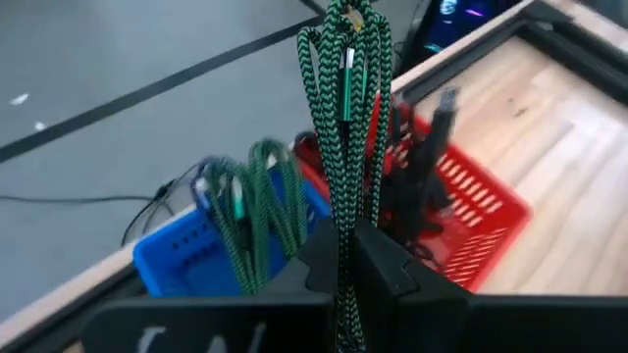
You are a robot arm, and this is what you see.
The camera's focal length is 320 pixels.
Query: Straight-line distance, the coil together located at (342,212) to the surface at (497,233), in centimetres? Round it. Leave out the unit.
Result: 20
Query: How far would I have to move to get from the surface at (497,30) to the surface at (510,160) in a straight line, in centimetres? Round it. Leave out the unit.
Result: 21
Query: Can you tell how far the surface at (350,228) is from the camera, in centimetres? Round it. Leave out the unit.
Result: 9
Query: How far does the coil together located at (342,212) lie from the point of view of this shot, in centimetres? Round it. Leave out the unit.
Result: 10
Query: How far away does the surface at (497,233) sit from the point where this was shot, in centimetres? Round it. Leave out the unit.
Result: 24
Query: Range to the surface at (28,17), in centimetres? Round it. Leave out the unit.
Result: 151
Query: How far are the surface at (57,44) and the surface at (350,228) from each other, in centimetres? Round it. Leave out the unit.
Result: 192
